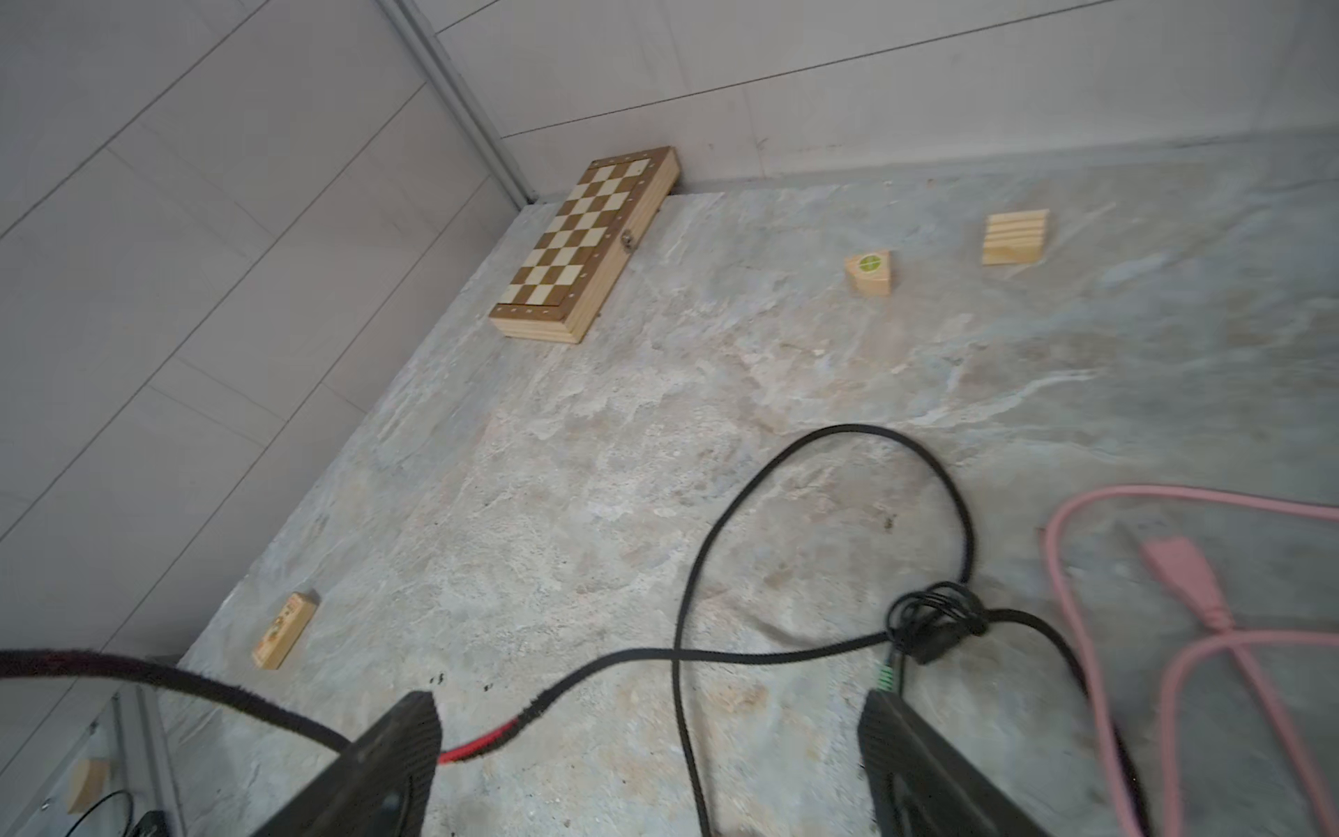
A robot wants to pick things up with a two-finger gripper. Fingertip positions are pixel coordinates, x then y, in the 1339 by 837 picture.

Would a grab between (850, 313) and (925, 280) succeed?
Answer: No

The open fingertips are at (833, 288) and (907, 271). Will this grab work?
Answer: Yes

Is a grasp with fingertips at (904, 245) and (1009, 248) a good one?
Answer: No

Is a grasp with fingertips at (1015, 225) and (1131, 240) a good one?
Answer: No

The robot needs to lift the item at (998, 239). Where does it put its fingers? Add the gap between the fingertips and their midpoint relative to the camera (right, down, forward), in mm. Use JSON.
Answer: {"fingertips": [[964, 248], [1063, 241]], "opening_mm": 51, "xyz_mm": [238, -125, 306]}

